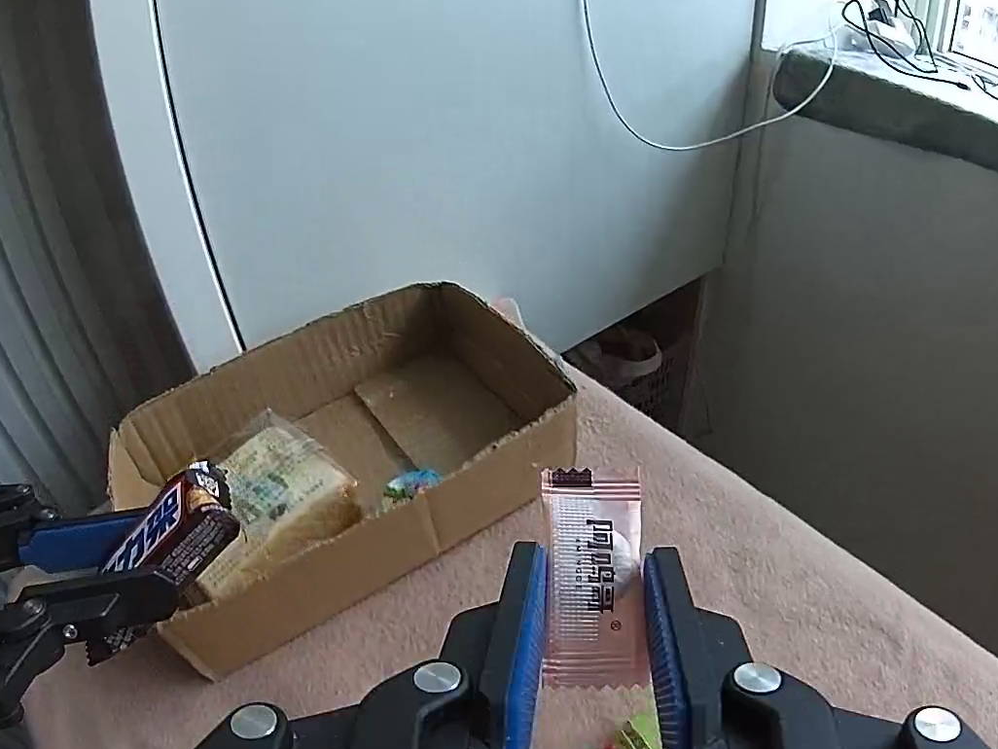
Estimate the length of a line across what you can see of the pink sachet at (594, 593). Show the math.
Real size ≈ 4.6 cm
Opposite edges: (594, 470), (595, 686)
Size in pixels = √((595 - 594)² + (686 - 470)²) = 216 px
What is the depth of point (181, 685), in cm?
24.0
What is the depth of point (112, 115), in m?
0.227
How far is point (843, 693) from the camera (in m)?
0.258
